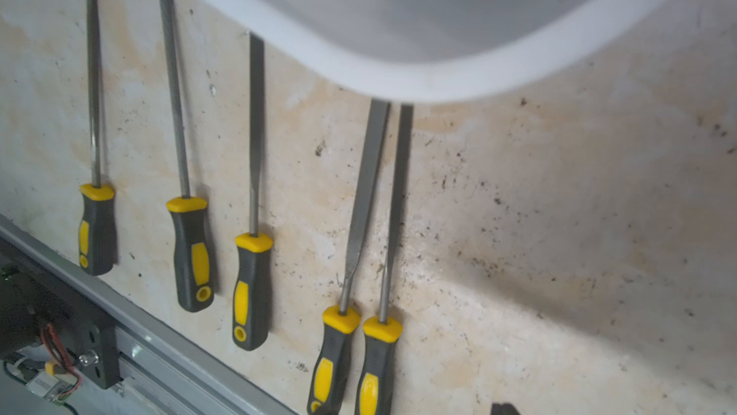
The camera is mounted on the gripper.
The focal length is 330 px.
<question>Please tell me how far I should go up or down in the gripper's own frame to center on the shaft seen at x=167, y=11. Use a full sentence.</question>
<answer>The gripper's vertical error to the shaft seen at x=167, y=11, expressed in its own frame, is 9.9 centimeters up.</answer>
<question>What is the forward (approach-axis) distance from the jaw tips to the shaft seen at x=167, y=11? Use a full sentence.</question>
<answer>In the pointing direction, the distance still to close between the jaws and the shaft seen at x=167, y=11 is 11.1 centimeters.</answer>
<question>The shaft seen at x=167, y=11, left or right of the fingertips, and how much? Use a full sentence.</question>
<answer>For the fingers to line up with the shaft seen at x=167, y=11, the hand should shift 11.7 centimeters left.</answer>
